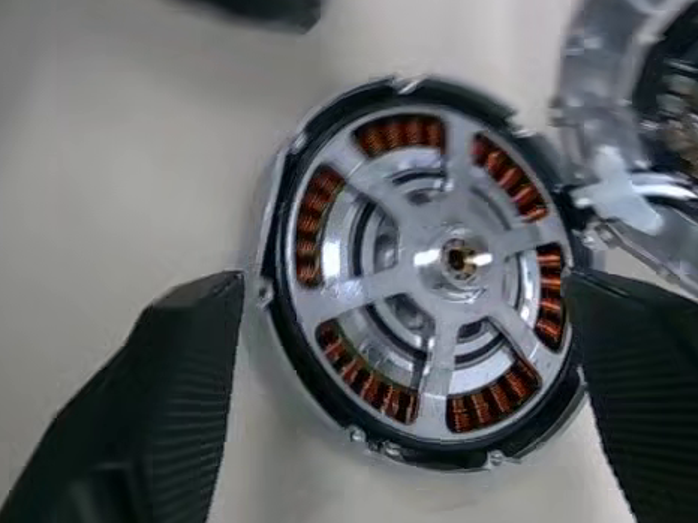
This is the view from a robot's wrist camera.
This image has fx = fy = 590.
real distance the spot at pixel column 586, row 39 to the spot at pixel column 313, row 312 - 4 inches
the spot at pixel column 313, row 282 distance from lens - 5 inches
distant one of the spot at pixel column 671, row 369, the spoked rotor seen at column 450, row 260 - the spoked rotor seen at column 450, row 260
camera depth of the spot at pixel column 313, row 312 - 5 inches
